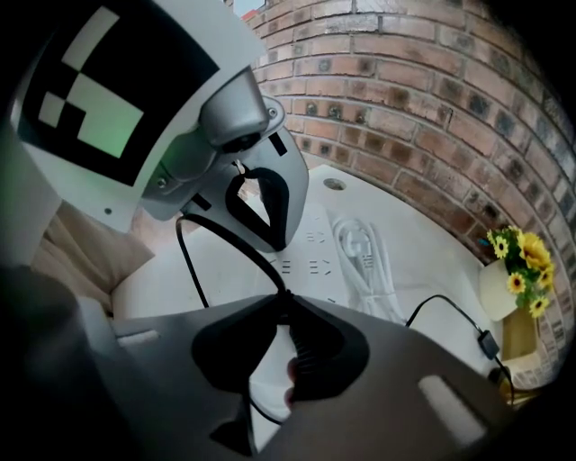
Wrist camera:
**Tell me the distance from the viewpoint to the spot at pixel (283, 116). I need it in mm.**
I'd say 74 mm.

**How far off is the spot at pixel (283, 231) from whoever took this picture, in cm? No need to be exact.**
Looks like 14 cm.

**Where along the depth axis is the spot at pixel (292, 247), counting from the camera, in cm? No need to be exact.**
16 cm.

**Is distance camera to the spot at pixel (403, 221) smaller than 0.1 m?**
no

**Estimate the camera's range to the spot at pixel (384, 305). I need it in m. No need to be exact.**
It's 0.13 m away.

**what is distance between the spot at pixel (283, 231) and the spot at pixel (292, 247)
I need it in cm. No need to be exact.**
Looks like 3 cm.

